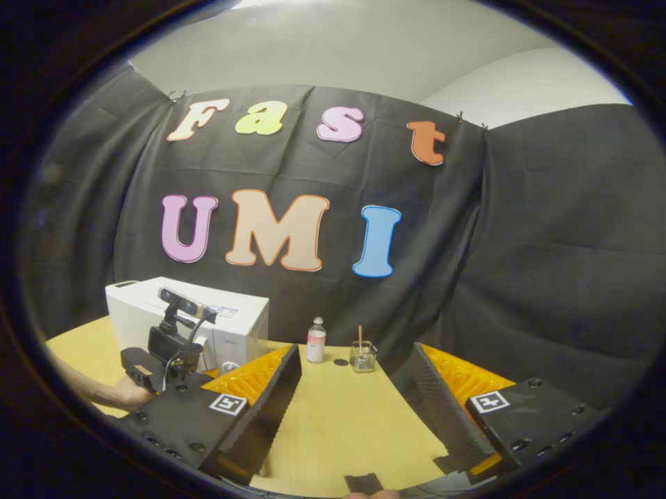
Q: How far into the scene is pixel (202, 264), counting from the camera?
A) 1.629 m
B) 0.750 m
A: B) 0.750 m
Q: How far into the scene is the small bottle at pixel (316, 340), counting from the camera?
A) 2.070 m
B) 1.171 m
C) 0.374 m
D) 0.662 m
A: D) 0.662 m
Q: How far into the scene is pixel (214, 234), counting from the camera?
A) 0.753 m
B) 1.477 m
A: A) 0.753 m
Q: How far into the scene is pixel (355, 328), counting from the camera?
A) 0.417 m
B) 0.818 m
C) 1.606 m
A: B) 0.818 m
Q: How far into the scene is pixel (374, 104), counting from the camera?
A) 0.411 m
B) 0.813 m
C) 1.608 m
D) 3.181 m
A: B) 0.813 m
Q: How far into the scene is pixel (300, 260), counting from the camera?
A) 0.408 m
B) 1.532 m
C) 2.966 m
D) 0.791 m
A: D) 0.791 m
